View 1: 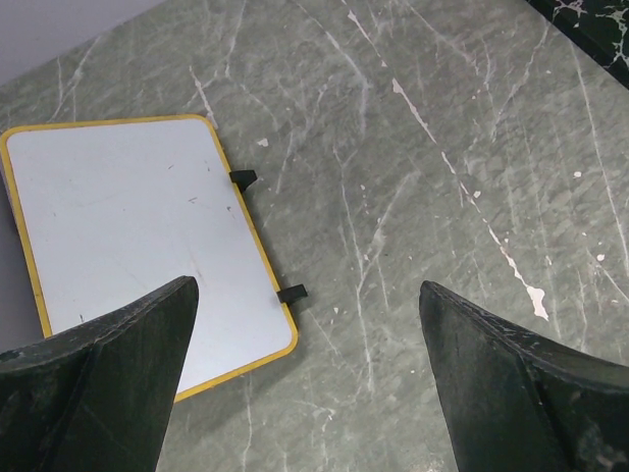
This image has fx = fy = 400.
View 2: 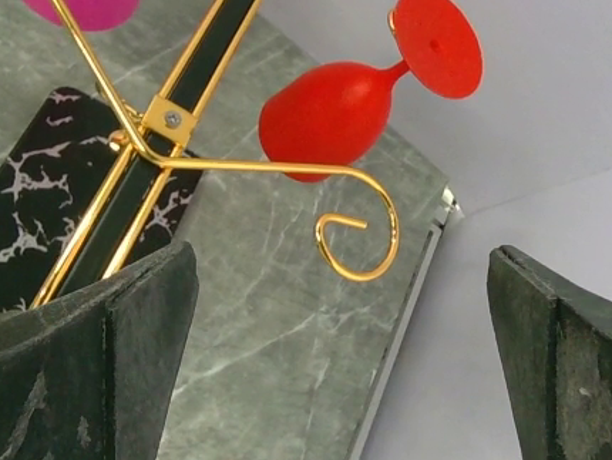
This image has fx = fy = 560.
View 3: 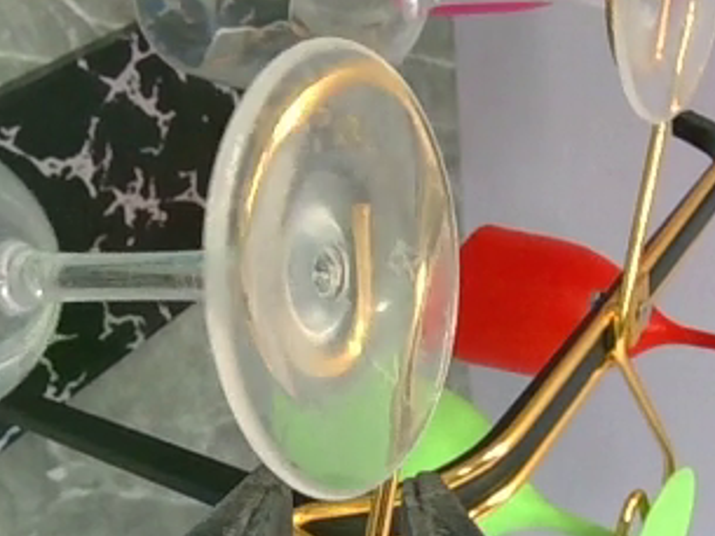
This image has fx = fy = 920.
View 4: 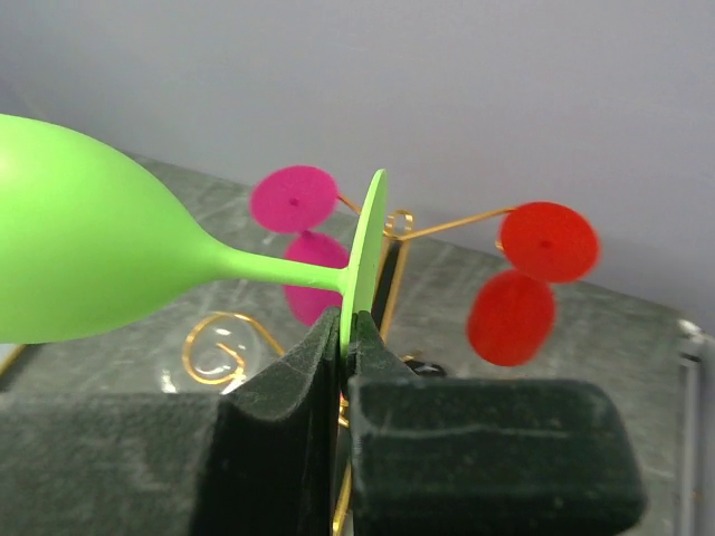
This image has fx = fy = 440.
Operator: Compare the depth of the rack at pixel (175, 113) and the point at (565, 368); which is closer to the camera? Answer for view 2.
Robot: the point at (565, 368)
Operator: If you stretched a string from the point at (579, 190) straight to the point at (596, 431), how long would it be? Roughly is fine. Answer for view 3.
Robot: ~192 mm
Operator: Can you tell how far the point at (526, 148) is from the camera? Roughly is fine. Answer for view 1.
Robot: ~456 mm
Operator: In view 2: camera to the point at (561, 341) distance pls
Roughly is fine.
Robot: ~94 mm
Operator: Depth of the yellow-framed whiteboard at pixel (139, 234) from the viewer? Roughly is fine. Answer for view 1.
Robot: ~388 mm
